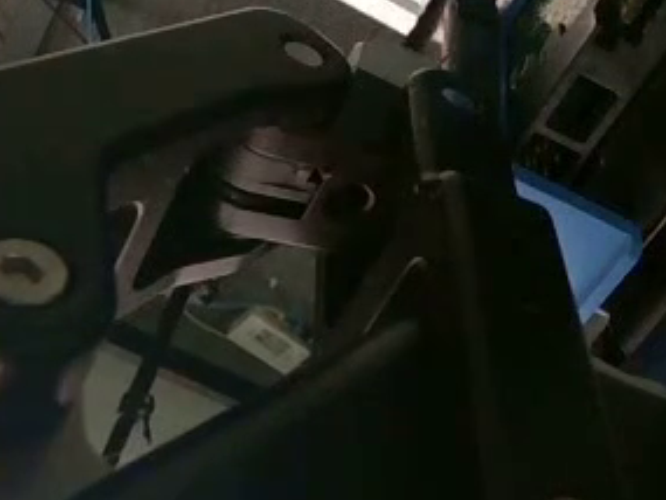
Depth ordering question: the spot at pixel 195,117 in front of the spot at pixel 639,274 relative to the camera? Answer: yep
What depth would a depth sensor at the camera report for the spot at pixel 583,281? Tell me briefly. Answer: 0.127 metres.
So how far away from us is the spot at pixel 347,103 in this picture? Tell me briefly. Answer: Depth: 0.113 metres.
